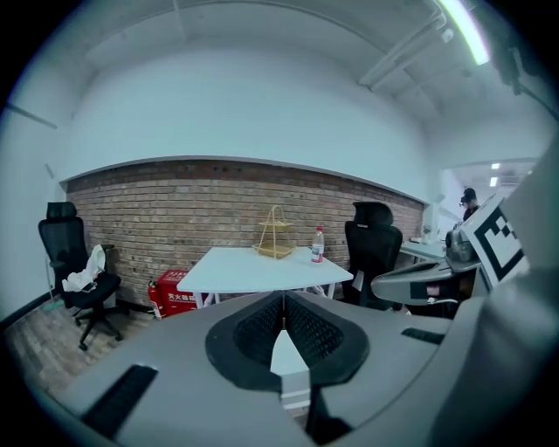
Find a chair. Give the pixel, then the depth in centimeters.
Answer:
column 372, row 249, 81 cm
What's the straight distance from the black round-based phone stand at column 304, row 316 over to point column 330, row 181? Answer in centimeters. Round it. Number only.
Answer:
not found
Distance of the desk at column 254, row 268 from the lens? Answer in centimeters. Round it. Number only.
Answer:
66
